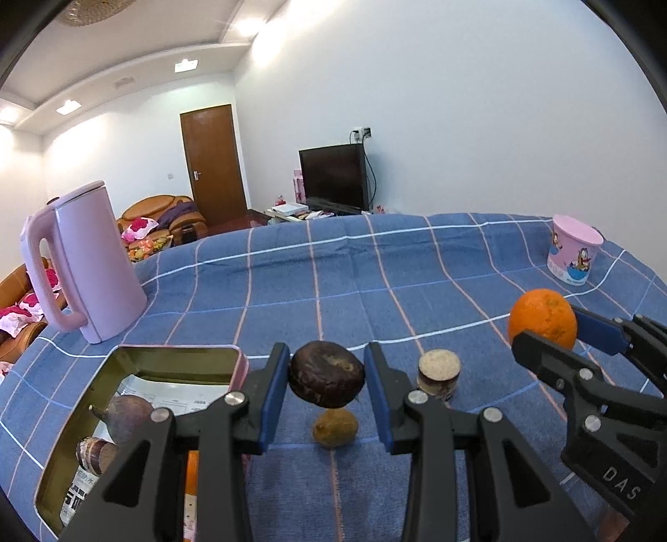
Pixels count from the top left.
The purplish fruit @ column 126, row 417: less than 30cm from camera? yes
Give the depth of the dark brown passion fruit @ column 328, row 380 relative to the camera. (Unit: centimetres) Close to 10.3cm.
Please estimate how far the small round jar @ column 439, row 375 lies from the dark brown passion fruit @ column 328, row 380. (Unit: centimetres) About 9.4cm apart.
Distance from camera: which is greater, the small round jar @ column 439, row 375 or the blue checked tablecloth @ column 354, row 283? Farther: the blue checked tablecloth
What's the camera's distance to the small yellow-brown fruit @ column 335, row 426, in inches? The small yellow-brown fruit @ column 335, row 426 sits about 5.4in away.
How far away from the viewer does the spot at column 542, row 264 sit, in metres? 0.312m from the camera.
